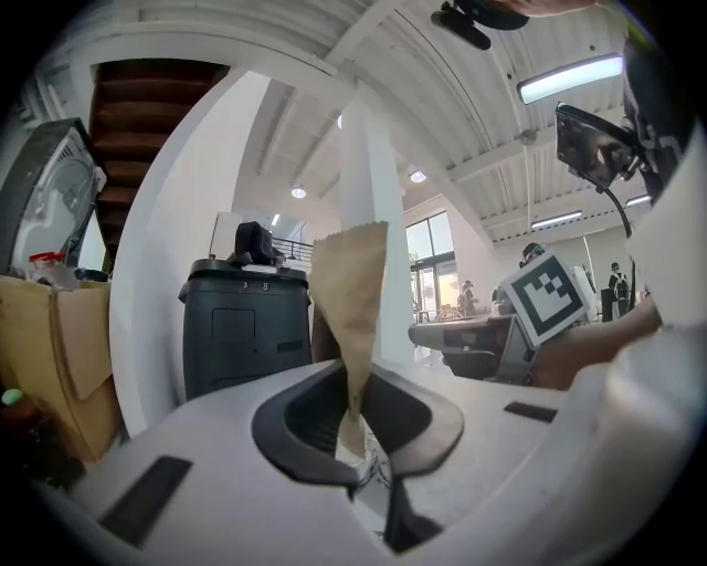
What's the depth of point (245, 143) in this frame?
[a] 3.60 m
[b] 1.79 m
[b] 1.79 m
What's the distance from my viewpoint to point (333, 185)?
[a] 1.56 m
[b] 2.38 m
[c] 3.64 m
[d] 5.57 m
[d] 5.57 m
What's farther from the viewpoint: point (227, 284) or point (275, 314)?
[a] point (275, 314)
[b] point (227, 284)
[a] point (275, 314)
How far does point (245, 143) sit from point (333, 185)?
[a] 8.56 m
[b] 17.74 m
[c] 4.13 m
[c] 4.13 m
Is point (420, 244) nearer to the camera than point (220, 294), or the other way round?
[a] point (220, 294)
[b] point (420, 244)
[a] point (220, 294)
